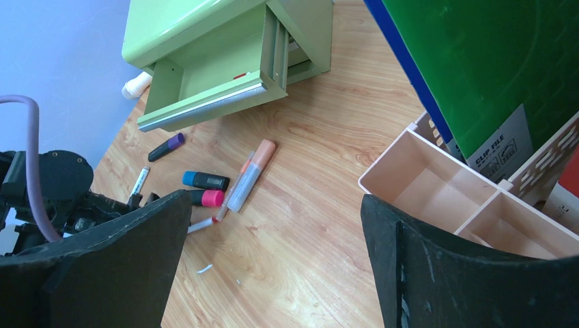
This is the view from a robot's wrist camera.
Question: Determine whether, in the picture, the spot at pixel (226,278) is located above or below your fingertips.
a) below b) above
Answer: a) below

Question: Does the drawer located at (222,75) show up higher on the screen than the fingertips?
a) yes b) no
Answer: a) yes

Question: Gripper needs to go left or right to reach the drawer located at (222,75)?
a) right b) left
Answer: b) left

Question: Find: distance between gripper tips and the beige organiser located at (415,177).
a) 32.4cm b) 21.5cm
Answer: b) 21.5cm

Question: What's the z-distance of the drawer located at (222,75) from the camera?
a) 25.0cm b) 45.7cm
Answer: b) 45.7cm

